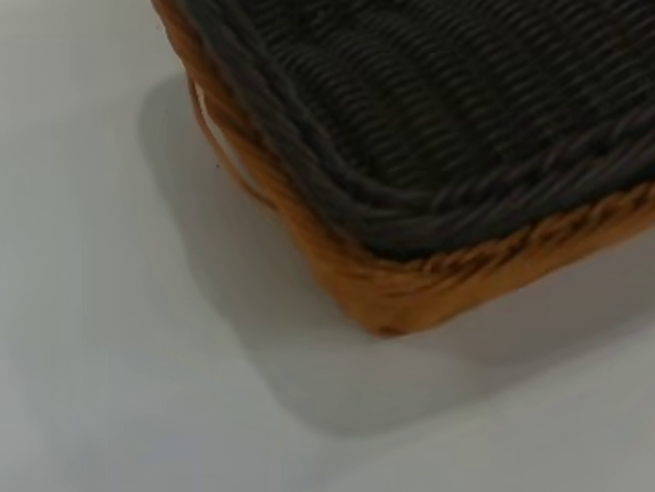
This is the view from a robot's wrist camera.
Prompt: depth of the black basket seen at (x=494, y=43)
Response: About 511 millimeters

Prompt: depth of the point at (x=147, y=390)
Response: About 429 millimeters

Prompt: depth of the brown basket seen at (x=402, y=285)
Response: About 390 millimeters

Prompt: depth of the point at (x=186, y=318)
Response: About 449 millimeters

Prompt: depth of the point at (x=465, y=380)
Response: About 445 millimeters

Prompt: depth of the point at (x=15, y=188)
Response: About 478 millimeters

